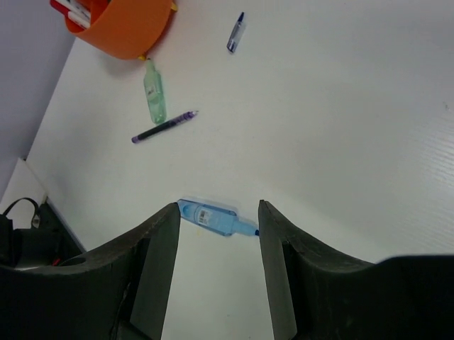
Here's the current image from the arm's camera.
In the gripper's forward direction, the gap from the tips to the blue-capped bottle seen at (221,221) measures 67 millimetres.
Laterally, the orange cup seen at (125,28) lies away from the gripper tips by 129 millimetres to the left.
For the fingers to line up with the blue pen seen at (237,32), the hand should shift 17 millimetres to the right.
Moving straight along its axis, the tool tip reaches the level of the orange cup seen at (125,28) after 301 millimetres.
